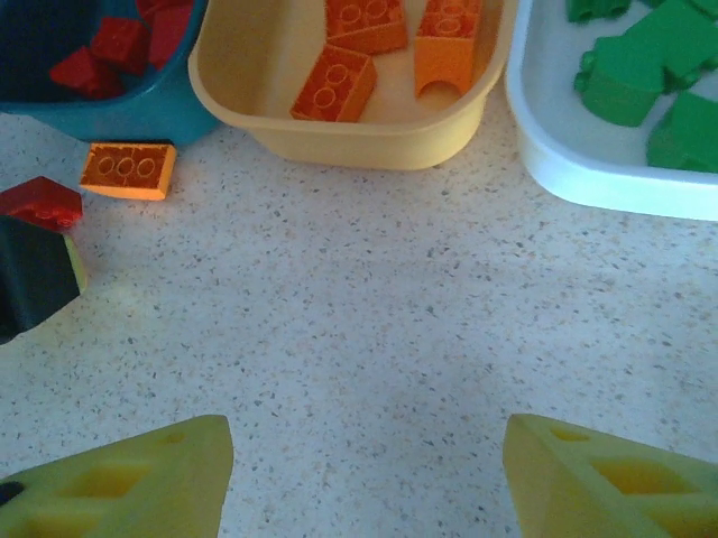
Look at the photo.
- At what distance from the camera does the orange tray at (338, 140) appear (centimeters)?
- Depth: 21.2 centimeters.
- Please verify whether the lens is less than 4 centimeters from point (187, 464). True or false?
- false
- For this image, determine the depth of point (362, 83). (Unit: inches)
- Roughly 10.1 inches from the viewpoint.
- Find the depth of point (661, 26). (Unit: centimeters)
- Roughly 22.3 centimeters.
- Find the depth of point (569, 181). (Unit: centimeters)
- The camera is 19.4 centimeters from point (569, 181).
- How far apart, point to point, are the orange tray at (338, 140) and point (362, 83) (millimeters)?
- About 65 millimeters, straight-line.
